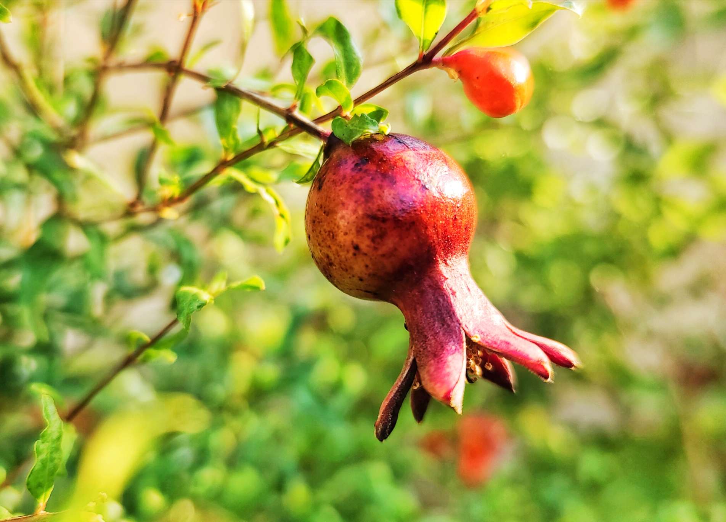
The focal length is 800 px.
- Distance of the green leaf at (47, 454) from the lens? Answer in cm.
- About 19.6cm
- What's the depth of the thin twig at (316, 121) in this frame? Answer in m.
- About 0.207m
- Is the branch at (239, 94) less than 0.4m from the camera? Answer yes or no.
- Yes
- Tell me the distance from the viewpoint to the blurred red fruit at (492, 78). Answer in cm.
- About 19.2cm
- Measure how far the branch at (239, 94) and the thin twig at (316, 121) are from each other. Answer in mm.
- About 27mm
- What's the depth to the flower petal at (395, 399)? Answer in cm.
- About 19.1cm
